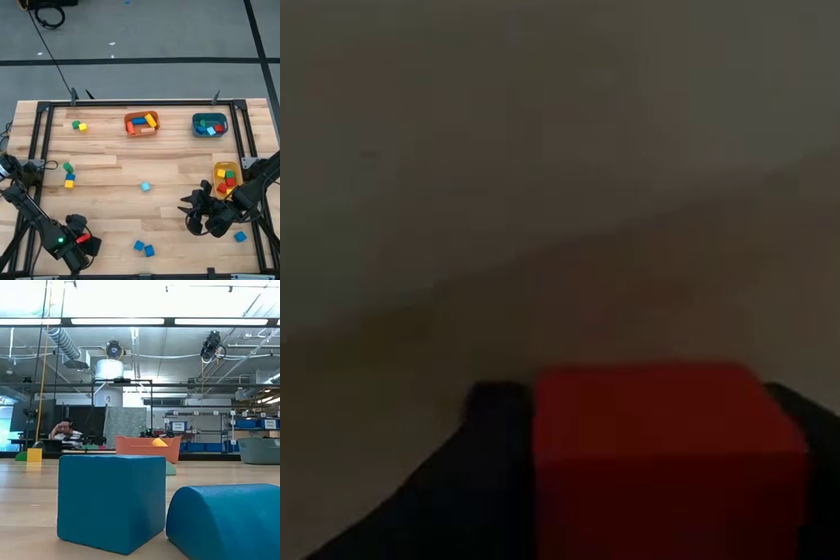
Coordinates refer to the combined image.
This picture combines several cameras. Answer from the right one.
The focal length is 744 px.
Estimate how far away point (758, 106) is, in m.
0.10
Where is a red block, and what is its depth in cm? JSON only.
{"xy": [665, 508], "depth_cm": 7.9}
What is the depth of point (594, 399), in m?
0.09
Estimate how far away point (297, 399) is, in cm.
10.0
